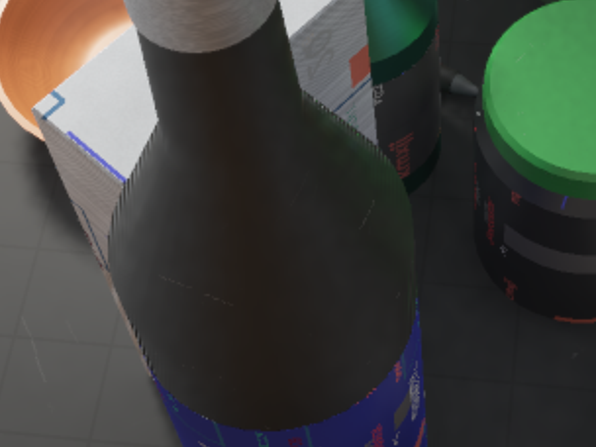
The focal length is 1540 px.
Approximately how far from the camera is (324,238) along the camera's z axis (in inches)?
13.71

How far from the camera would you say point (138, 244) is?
36.1 cm

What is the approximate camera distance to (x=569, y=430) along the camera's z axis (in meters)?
0.546

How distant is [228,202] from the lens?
1.098 ft

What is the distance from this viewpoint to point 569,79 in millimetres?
495

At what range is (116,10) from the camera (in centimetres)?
65.0
